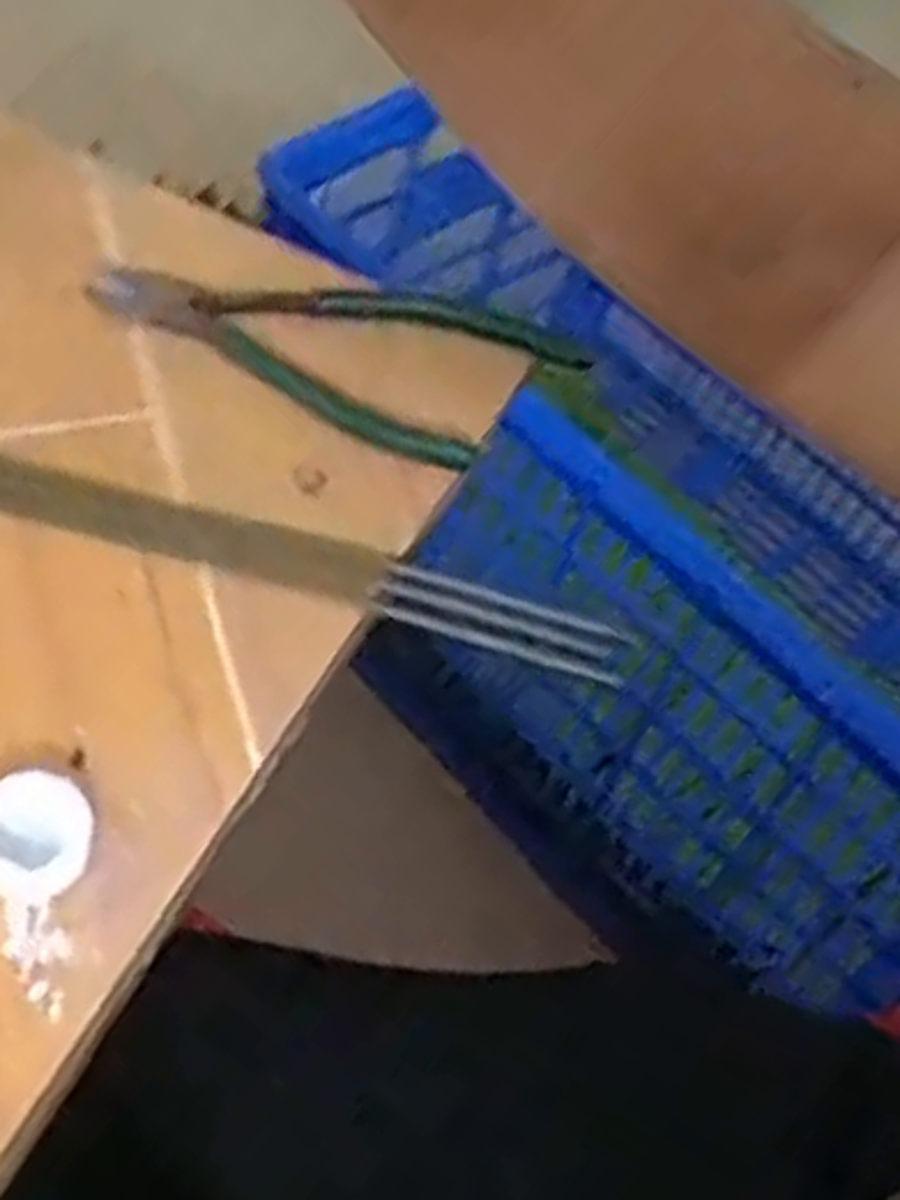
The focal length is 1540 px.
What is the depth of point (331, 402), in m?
0.56
